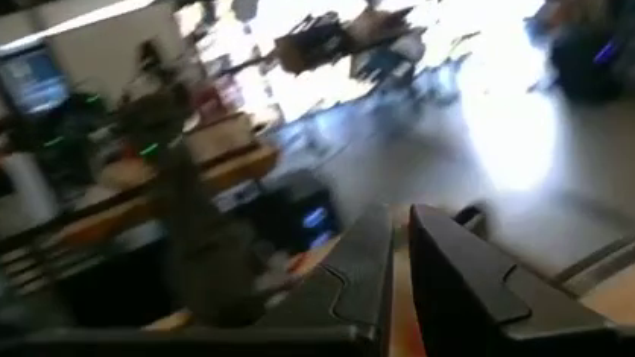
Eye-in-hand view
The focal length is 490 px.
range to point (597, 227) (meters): 1.82
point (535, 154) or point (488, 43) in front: point (535, 154)
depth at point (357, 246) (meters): 0.08
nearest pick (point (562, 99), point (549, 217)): point (549, 217)
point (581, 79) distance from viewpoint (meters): 3.09
